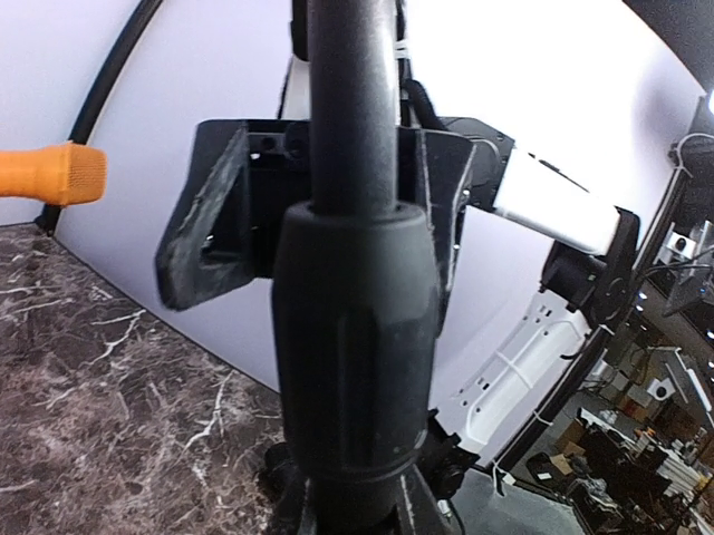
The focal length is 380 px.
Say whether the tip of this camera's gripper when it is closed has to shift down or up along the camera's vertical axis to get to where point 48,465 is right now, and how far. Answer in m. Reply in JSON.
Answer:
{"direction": "down", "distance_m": 0.117}

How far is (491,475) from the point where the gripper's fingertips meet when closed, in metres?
0.703

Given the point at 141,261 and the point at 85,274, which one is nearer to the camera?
the point at 85,274

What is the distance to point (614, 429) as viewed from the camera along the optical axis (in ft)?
9.620

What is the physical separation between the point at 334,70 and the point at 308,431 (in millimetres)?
49

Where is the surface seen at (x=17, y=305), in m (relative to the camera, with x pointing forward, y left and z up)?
(0.361, 0.422, -0.047)

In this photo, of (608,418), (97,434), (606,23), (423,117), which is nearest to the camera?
(423,117)

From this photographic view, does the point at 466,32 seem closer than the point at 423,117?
No

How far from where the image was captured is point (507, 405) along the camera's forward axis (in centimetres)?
37.4

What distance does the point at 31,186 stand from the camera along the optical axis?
198 mm

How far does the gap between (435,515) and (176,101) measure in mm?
695

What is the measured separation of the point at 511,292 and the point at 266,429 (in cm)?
44.4

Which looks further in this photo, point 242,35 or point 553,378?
point 553,378

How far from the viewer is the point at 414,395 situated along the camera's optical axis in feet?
0.171

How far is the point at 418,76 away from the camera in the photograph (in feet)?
1.793

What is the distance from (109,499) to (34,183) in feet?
0.866

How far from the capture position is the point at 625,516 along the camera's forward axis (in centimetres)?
203.6

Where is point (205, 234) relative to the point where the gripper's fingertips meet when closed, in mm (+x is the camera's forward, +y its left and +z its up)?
(14, 44, 64)

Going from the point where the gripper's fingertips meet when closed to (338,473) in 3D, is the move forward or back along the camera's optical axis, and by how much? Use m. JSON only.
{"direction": "back", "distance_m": 0.037}

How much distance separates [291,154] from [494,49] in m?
0.564

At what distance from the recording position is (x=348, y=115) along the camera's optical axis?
0.137 feet

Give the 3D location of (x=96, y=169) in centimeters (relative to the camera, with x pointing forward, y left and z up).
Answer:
(23.1, 18.2, 7.2)

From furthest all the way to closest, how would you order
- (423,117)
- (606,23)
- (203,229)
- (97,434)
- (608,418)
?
(608,418)
(606,23)
(97,434)
(423,117)
(203,229)

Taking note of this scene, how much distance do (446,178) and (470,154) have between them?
0.020m

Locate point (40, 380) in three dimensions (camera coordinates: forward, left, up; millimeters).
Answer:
(303, 325, -118)

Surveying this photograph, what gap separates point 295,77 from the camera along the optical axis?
22.6cm

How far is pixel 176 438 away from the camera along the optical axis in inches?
14.43
